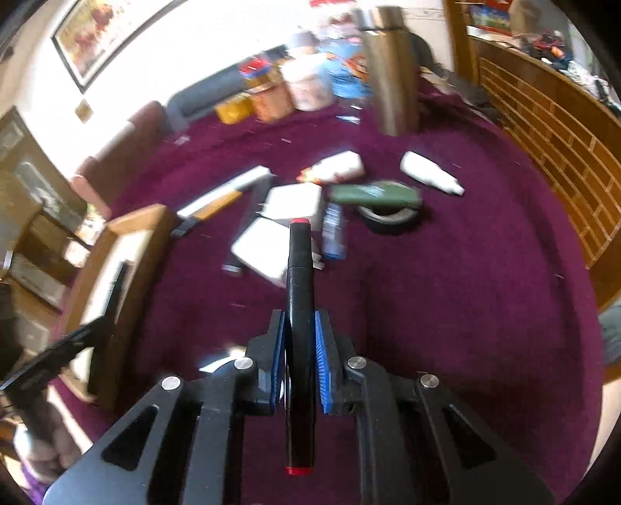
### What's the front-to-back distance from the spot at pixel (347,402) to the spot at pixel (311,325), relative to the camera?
The spot at pixel (311,325) sits 0.052 m further back.

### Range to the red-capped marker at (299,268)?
Around 0.133 m.

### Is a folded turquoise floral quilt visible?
No

